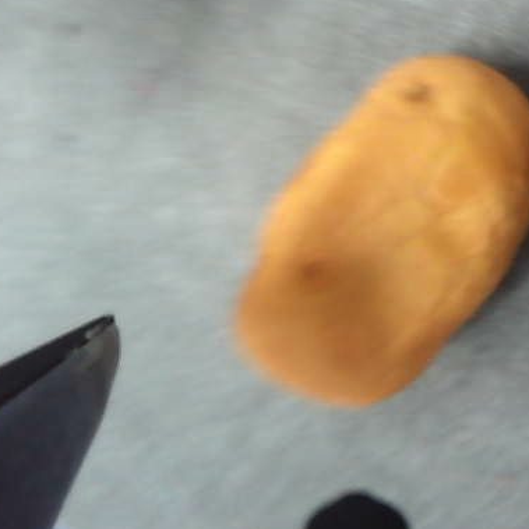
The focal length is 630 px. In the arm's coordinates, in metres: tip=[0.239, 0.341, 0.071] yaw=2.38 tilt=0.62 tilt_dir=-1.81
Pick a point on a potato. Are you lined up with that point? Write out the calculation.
Potato: at (401, 221)
Spot straight below the gripper: (358, 332)
Offset right in the image ≈ 0.011 m
Offset up in the image ≈ 0.024 m
Image right, in the arm's axes = (cos(yaw), sin(yaw)) = (cos(2.38), sin(2.38)) = (-0.724, 0.690)
Image up, in the arm's axes = (-sin(yaw), cos(yaw)) = (-0.690, -0.724)
Move = offset right × image right + offset up × image up = 0.011 × (-0.724, 0.690) + 0.024 × (-0.690, -0.724) = (-0.025, -0.010) m
New position = tip + move = (0.239, 0.341) + (-0.025, -0.010) = (0.214, 0.331) m
Length of the move = √((-0.025)² + (-0.010)²) = 0.027 m
Lined up (within 0.02 m)? 0.027 ≥ 0.02, so no
